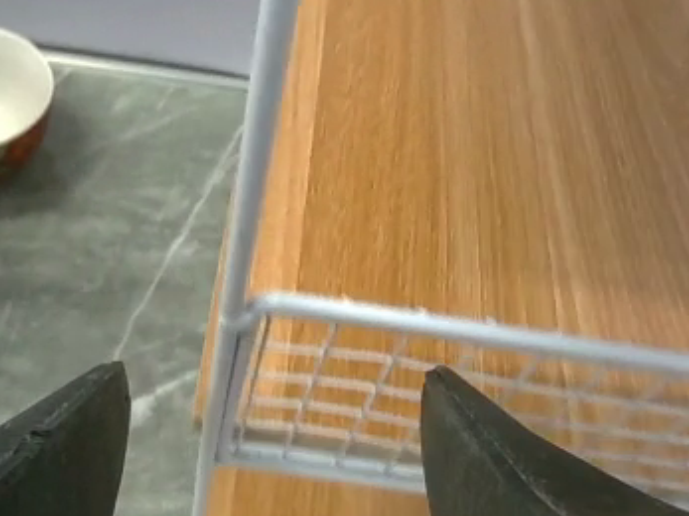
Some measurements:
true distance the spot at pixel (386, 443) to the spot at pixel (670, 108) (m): 0.180
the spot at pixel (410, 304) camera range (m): 0.222
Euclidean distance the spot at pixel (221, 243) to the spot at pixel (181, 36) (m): 0.189
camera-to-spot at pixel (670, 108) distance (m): 0.298
